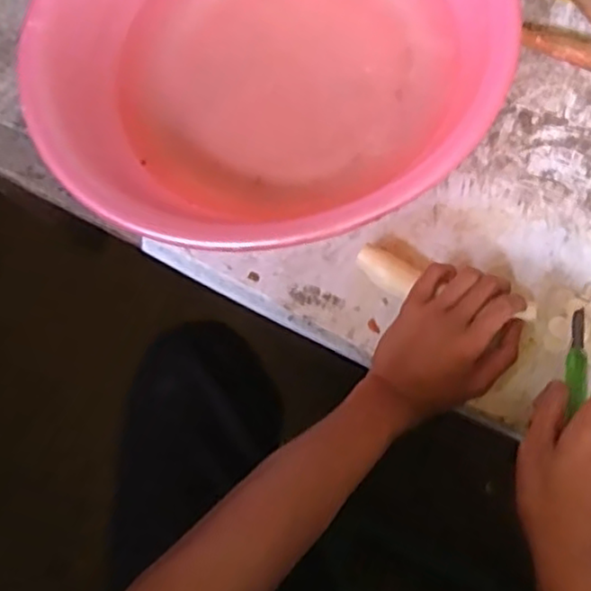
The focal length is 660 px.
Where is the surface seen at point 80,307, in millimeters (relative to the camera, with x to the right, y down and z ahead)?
(-376, 3, 1342)

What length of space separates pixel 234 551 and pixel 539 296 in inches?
12.87

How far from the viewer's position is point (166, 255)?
0.661m

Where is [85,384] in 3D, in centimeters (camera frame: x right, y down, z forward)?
(-35.8, 14.0, 133.7)

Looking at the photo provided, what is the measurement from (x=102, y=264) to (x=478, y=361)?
94.2 cm

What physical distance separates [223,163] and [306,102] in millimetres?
97

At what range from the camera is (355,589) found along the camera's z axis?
663mm

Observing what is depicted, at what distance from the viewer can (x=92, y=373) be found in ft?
4.400

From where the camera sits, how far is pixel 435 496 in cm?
66.6

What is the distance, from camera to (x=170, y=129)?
64.4cm

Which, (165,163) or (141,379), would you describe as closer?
(165,163)

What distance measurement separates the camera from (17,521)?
1272 millimetres

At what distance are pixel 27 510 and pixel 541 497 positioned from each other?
104.8 cm

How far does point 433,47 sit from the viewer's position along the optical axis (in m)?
0.601

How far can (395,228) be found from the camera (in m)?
0.601

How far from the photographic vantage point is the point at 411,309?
54.9cm

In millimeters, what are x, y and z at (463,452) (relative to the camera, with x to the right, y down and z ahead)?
(168, 147, 664)

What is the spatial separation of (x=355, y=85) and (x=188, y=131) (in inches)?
6.52

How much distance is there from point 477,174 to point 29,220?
0.949 m
